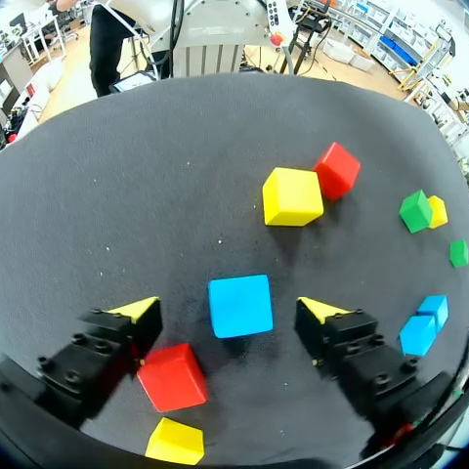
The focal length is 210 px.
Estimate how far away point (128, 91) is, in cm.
16.7
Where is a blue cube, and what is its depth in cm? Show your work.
Position in the image: (238, 306)
Edges: (209, 310), (271, 303)
Size in pixels = √((271 − 209)² + (310 − 303)²) = 62 px
Actual size ≈ 3.0 cm
Depth = focal length × actual size ÷ size in pixels = 210 × 3.0 ÷ 62 = 10.2 cm
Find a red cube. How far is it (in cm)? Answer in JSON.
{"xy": [171, 375], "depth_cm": 7.9}
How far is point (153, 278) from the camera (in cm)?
12.1
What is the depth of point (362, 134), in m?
0.19
